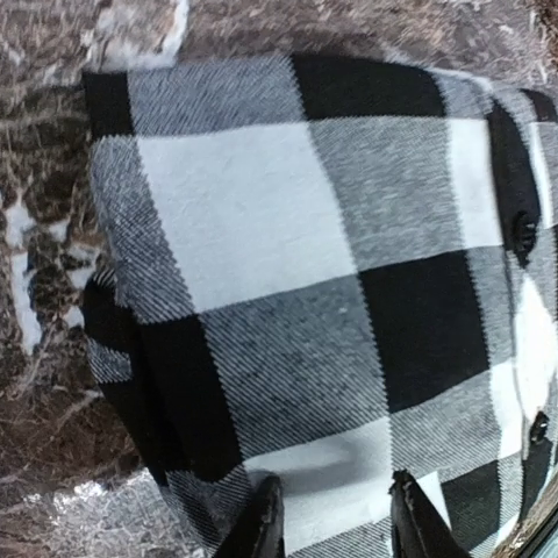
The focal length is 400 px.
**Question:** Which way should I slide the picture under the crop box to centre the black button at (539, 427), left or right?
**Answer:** left

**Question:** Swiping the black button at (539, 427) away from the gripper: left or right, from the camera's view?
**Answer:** right

